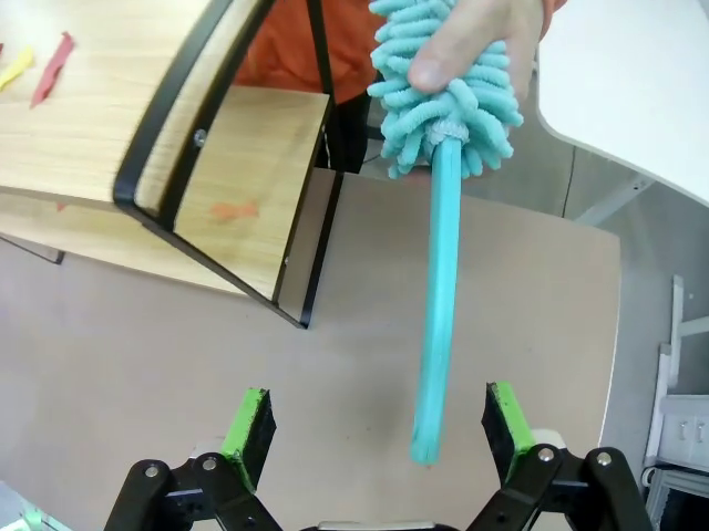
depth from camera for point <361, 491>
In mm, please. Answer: 418 mm
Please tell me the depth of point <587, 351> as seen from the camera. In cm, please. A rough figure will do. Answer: 41 cm
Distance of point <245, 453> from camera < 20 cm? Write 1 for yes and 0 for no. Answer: 1
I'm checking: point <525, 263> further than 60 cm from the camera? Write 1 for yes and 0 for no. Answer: 0
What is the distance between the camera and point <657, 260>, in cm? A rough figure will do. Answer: 116 cm
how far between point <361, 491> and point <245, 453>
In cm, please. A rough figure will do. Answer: 37 cm
